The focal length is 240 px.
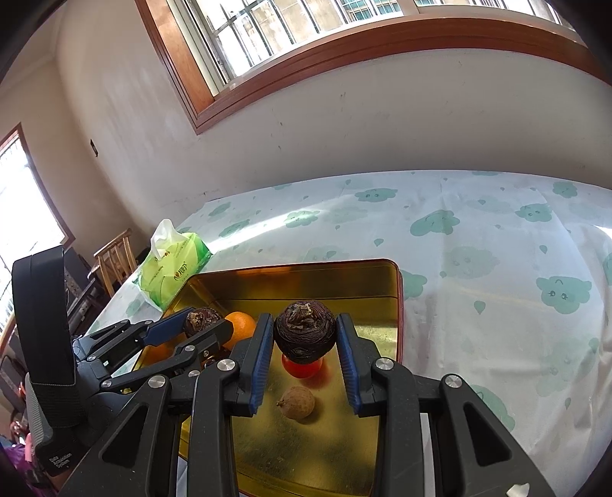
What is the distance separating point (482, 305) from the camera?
0.154m

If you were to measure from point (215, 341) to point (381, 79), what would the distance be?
51.6 cm

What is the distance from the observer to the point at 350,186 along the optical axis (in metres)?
0.394

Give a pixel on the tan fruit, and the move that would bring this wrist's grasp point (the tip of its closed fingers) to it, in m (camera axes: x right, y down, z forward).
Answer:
(297, 402), offset (-0.007, 0.060, 0.010)

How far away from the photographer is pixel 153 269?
0.316m

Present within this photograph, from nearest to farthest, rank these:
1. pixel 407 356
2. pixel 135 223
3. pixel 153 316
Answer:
pixel 407 356, pixel 153 316, pixel 135 223

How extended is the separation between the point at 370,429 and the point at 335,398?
0.037 meters

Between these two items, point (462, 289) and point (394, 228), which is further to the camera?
point (394, 228)

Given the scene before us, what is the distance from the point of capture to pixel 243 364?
78mm

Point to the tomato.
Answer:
[302, 368]

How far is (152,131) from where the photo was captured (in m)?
0.827

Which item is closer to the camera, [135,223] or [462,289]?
[462,289]

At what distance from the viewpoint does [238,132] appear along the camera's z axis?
0.631 meters

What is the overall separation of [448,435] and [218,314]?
0.589ft

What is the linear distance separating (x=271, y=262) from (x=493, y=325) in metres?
0.268

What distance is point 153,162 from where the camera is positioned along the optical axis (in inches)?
40.00

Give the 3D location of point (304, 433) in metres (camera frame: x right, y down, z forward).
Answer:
(0.000, 0.126, 0.137)

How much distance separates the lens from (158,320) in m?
0.161

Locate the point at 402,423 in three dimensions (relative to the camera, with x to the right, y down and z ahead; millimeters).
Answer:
(26, 44, 48)
